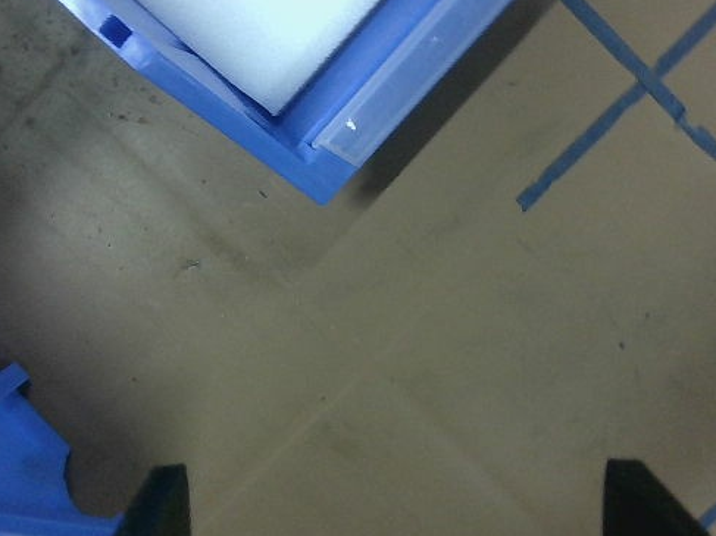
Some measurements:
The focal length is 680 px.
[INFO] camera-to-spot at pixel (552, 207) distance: 16.1 inches
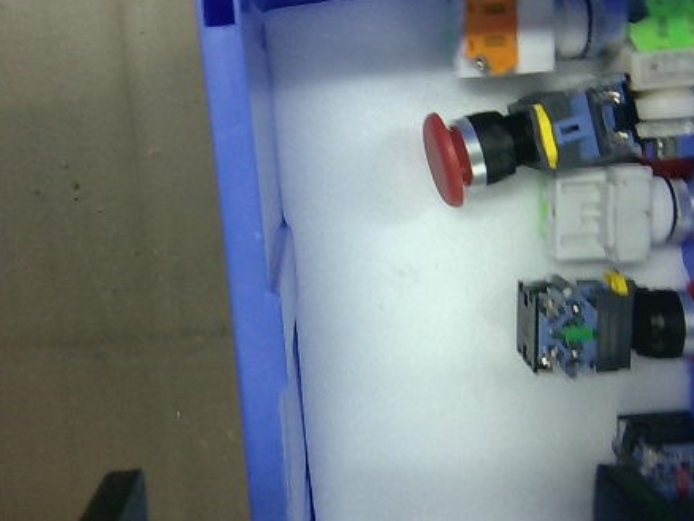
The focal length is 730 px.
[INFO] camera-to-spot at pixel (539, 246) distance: 12.9 inches
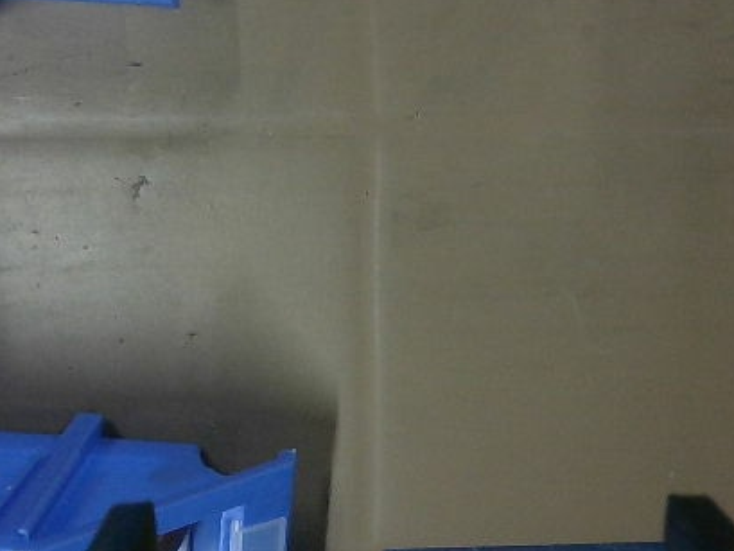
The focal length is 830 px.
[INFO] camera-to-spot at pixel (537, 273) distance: 17.4 inches
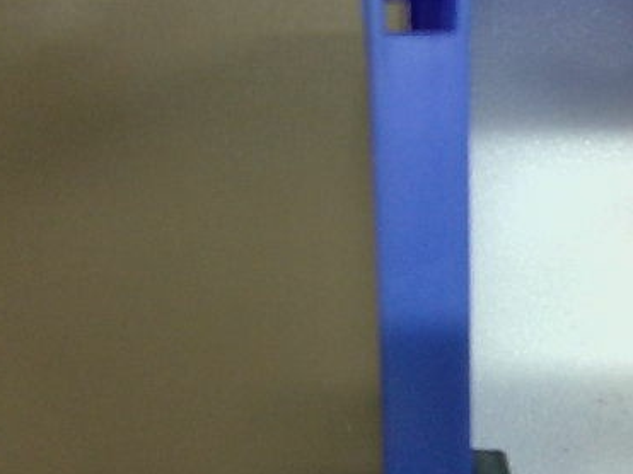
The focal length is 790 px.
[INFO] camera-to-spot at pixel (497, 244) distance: 8.5 inches
